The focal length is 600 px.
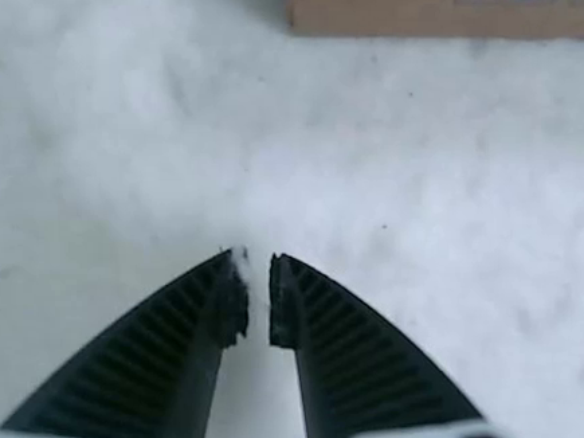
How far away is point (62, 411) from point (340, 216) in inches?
3.88

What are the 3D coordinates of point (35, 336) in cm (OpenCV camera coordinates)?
(-7.1, 3.2, 16.9)

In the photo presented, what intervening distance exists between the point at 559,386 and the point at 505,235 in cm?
4.1

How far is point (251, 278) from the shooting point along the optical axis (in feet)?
0.555

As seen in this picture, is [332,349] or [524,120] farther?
[524,120]

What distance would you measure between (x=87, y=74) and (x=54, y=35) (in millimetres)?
16

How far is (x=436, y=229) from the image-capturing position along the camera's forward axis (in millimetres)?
170

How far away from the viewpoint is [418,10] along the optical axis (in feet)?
0.506

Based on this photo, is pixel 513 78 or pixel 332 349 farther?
pixel 513 78

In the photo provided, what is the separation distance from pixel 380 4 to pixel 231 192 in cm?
6.6

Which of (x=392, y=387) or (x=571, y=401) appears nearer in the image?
(x=392, y=387)

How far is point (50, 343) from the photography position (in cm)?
16.9

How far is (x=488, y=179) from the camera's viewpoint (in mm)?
170

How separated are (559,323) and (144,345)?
0.374 feet

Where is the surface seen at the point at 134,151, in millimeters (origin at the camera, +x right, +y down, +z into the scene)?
(-45, -20, 174)

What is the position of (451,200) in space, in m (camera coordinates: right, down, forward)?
(0.045, -0.005, 0.170)

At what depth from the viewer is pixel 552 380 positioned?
16.4 cm

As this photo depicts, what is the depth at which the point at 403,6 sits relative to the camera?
15.2 cm

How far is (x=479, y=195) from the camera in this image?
17.0 centimetres

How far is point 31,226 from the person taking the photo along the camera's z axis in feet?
0.563
